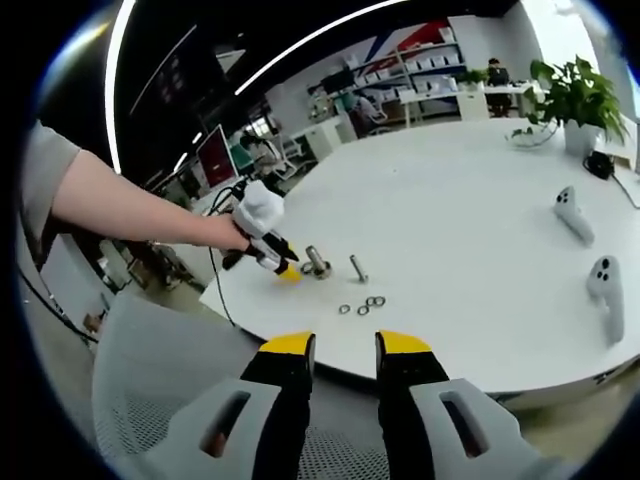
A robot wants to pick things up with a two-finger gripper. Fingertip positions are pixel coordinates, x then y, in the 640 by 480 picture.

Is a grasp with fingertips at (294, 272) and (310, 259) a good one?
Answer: No

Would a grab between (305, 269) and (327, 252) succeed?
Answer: Yes

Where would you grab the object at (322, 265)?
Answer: [[304, 268], [328, 252]]

